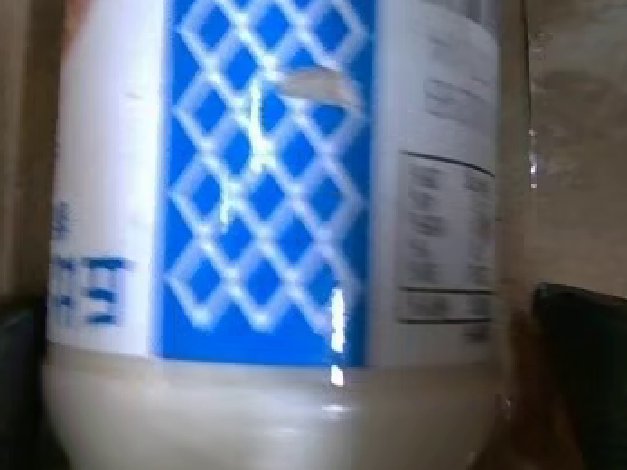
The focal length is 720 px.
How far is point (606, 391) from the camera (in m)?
0.081
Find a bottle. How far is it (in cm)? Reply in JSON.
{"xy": [273, 376], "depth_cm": 6.8}
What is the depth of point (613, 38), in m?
0.109
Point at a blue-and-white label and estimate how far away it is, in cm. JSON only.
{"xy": [277, 190], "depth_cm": 7.0}
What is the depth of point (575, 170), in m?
0.109
